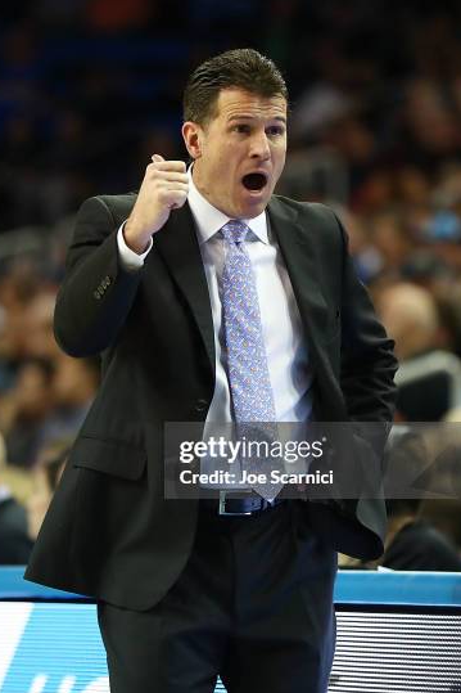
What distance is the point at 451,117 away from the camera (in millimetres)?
23275

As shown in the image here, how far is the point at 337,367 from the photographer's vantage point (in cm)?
620

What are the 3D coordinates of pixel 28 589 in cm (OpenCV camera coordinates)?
(-52, 62, 806)

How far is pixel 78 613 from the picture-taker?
25.2 ft

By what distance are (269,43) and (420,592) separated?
20954 millimetres

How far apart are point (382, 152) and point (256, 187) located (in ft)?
58.6

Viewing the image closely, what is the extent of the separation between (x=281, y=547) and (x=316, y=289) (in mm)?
558

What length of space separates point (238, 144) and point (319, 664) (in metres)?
0.99

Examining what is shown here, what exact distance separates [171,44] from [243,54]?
24.0m

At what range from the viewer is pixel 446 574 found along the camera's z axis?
7.39m

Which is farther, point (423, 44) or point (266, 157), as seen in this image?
point (423, 44)

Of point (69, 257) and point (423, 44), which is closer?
point (69, 257)

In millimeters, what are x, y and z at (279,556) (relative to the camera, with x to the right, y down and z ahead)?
(93, 397, 5944)

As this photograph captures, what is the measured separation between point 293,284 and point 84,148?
22.2 meters

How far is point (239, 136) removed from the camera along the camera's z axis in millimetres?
5916

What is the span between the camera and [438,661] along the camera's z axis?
7.24 metres

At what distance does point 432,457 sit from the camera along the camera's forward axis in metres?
7.15

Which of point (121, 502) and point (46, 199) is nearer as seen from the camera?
point (121, 502)

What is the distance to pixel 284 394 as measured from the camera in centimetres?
607

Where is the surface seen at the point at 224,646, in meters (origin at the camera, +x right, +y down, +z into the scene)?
(-0.01, 0.57, 5.94)

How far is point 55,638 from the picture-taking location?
7640 mm
